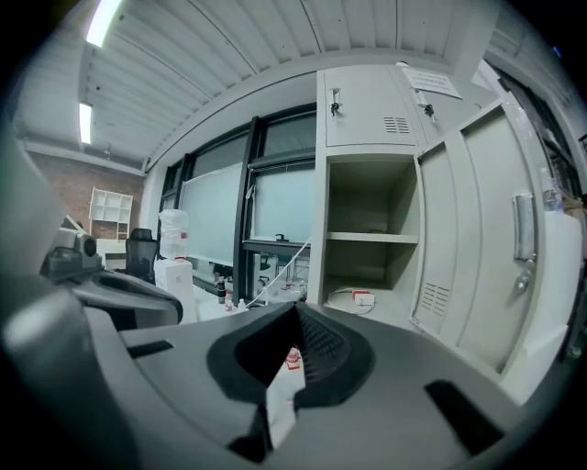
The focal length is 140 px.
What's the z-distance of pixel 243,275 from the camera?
roughly 55.4 inches
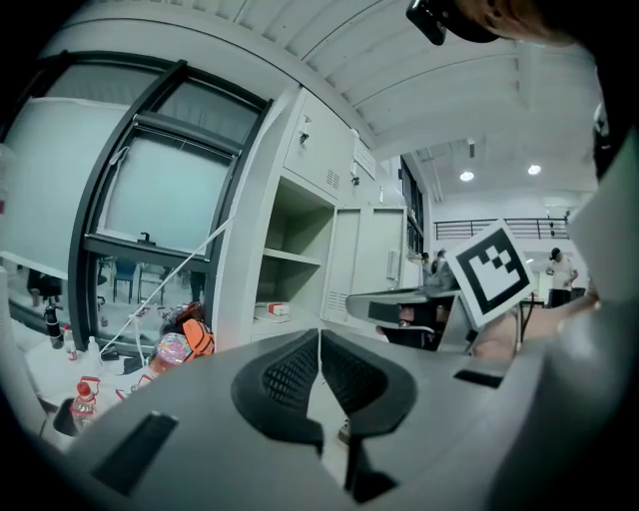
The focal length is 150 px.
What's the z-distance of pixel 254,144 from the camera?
roughly 37.6 inches
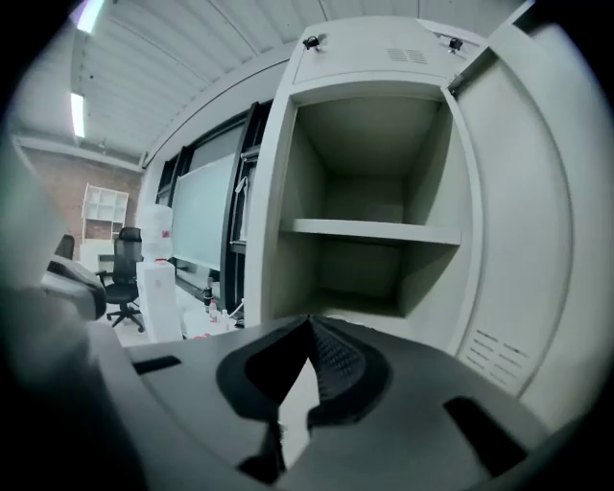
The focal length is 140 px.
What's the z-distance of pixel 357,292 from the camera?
roughly 21.0 inches
